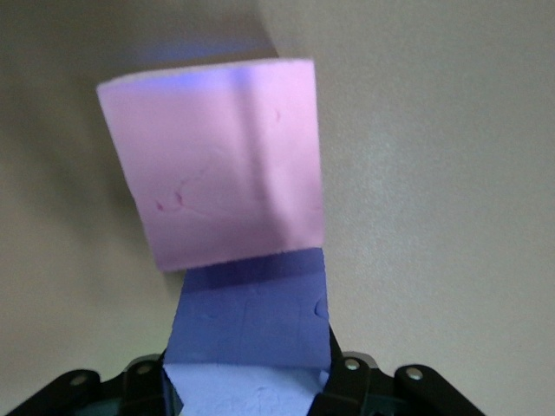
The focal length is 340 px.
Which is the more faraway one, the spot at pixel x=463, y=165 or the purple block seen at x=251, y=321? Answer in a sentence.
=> The spot at pixel x=463, y=165 is further away.
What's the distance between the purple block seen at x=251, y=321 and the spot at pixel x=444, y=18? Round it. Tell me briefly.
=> Roughly 15 cm.
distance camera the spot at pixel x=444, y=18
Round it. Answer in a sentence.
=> It's roughly 14 cm from the lens.
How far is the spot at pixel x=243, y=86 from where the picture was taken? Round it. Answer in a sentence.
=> The depth is 10 cm.
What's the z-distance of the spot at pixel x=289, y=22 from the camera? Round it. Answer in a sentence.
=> It's roughly 14 cm from the lens.
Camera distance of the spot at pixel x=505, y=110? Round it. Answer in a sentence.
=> It's roughly 16 cm from the lens.
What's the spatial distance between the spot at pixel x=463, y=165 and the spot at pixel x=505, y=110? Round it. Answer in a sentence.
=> My estimate is 3 cm.
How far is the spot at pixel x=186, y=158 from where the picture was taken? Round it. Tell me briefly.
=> Estimated at 10 cm.
